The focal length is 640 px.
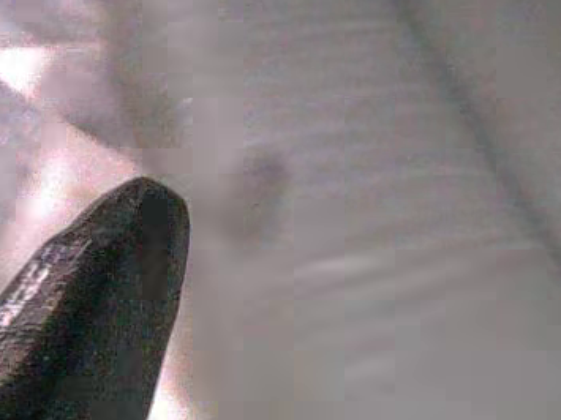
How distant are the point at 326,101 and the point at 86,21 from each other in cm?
81.5

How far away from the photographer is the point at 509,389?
34.6 centimetres

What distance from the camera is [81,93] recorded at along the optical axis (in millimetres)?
1036

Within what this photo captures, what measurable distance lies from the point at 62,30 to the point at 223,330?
88.6 cm

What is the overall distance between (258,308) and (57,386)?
31.4 centimetres

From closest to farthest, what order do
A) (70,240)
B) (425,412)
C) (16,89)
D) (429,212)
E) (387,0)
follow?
(70,240) < (425,412) < (429,212) < (387,0) < (16,89)

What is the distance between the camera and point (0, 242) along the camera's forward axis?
35.49 inches

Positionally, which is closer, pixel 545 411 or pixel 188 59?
pixel 545 411

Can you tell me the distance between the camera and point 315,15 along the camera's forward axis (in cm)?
48.9

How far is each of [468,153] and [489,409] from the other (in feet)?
0.61

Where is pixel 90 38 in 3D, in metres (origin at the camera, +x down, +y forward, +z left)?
(-0.288, 1.104, 0.314)

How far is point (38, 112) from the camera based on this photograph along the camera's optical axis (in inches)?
39.91

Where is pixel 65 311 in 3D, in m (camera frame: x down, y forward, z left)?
(0.010, 0.068, 0.021)

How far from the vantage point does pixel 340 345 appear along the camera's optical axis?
1.165 feet

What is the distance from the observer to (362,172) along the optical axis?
412 mm

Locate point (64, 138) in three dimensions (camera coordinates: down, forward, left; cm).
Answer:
(-10.8, 98.8, 31.6)

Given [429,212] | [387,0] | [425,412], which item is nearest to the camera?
[425,412]

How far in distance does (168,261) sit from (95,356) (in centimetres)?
2.8

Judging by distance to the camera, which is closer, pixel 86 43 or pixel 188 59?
pixel 188 59

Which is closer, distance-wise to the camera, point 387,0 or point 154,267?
point 154,267

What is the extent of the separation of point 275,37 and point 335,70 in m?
0.05

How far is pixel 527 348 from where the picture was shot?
1.191 ft

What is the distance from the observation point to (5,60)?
3.515ft
